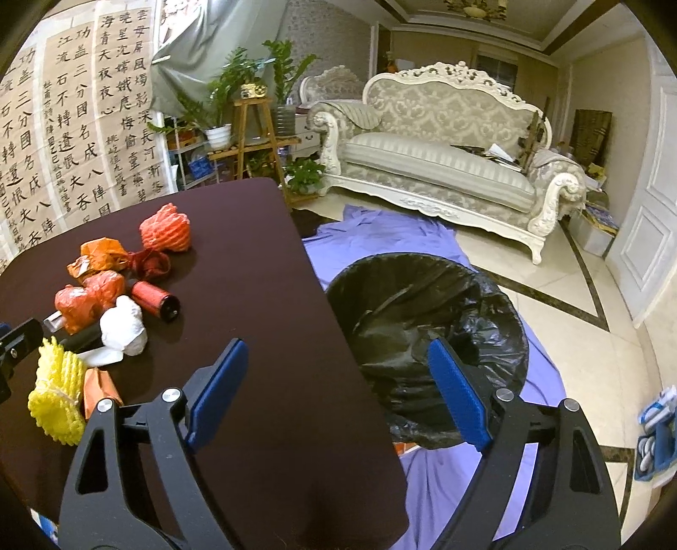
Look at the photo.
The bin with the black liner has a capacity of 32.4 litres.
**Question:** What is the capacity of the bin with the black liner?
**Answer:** 32.4 litres

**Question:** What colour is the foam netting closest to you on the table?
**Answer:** Yellow

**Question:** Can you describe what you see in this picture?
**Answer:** A living room with a dark table holding a pile of colourful crumpled items, a bin lined with a black bag beside it, and an ornate pale sofa and potted plants in the background.

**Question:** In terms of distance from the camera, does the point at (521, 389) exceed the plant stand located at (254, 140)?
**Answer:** no

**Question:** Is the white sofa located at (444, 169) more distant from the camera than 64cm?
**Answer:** yes

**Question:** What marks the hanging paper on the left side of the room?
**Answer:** It is covered in columns of black Chinese calligraphy.

